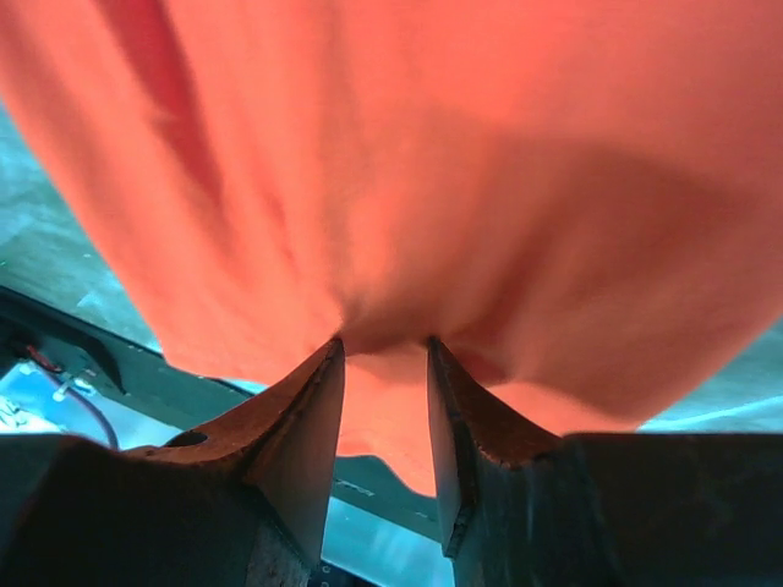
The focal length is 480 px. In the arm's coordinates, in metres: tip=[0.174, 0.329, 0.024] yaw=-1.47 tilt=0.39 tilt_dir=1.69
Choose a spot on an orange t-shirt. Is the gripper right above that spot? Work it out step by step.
Orange t-shirt: pixel (534, 182)
Going straight down, the gripper lands at: (386, 347)
Error right in the image ≈ 0.031 m
Error up in the image ≈ 0.066 m
Image right, in the arm's axes = (cos(yaw), sin(yaw)) = (cos(-1.47), sin(-1.47)) = (0.101, -0.995)
Image up, in the arm's axes = (-sin(yaw), cos(yaw)) = (0.995, 0.101)
Move = error right · image right + error up · image up = 0.031 · (0.101, -0.995) + 0.066 · (0.995, 0.101) = (0.069, -0.024) m
New position = tip + move = (0.174, 0.329) + (0.069, -0.024) = (0.243, 0.305) m
Length of the move = √(0.069² + (-0.024)²) = 0.073 m
Lined up (within 0.02 m)? 0.073 ≥ 0.02, so no
